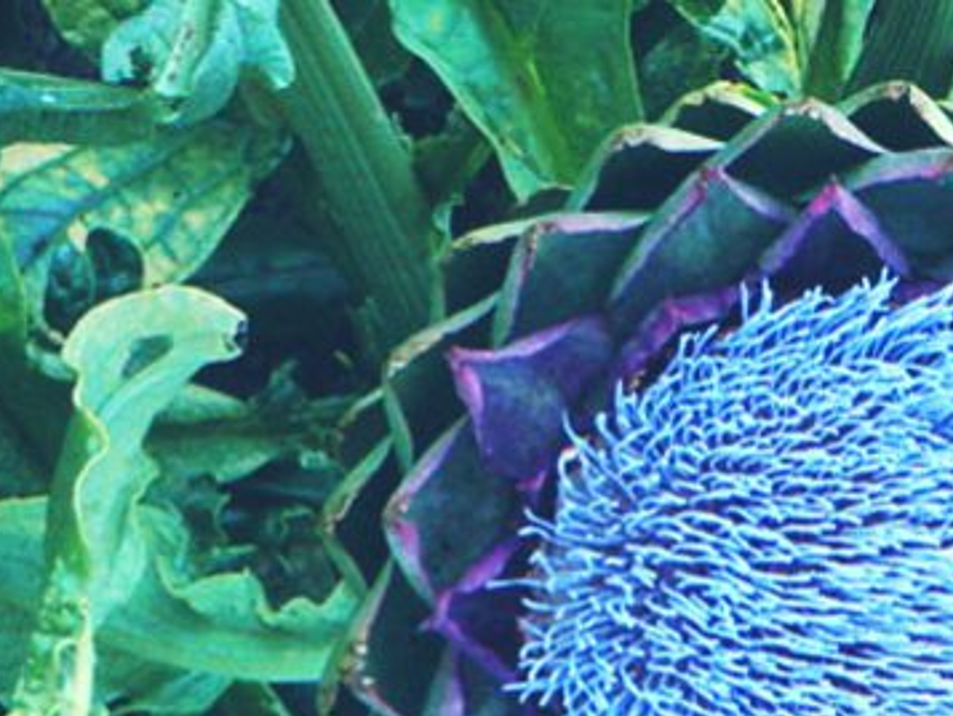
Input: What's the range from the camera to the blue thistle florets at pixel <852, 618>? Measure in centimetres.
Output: roughly 51 centimetres
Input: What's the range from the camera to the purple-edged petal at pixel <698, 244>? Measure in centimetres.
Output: roughly 50 centimetres
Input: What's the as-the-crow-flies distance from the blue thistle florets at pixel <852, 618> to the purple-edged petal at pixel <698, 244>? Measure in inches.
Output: roughly 2 inches
